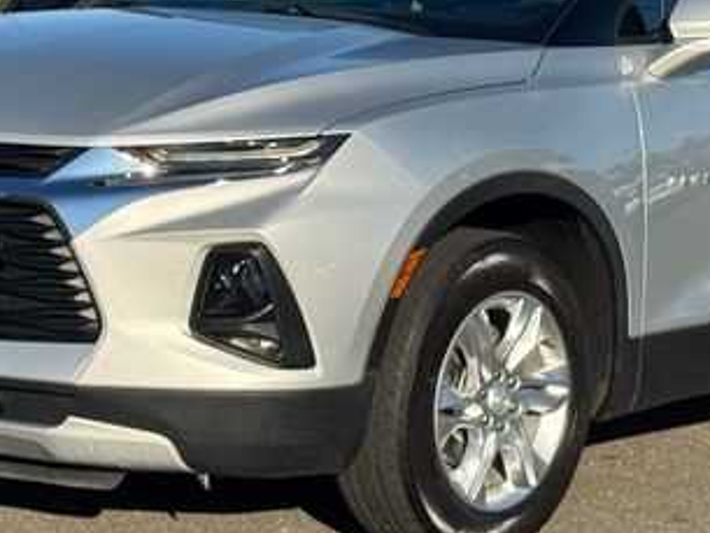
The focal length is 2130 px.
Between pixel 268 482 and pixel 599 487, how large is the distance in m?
0.97

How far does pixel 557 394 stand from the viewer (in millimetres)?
5589

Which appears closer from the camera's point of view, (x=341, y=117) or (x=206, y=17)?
(x=341, y=117)

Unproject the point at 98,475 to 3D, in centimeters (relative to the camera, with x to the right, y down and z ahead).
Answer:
(-60, 49, 503)

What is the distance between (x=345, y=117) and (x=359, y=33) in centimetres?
67

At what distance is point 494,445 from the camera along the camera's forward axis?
18.1 feet

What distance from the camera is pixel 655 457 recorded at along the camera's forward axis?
21.8 feet

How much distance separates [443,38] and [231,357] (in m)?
1.22

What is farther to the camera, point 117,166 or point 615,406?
point 615,406

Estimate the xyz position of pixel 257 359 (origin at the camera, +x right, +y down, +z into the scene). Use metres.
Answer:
(-0.22, 0.21, 4.94)

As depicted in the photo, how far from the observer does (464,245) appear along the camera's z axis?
5.28 metres

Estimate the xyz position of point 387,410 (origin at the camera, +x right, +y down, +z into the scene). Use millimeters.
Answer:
(79, 346, 5139)

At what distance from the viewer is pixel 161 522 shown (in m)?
5.73

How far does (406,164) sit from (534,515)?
3.53 ft

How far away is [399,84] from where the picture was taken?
5.24m

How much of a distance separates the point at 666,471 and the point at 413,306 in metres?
1.64

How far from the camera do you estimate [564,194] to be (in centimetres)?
548

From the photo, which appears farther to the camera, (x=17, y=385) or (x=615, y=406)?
(x=615, y=406)

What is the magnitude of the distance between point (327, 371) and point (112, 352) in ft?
1.63

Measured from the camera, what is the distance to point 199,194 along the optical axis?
487cm

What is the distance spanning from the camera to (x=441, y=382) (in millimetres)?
5319
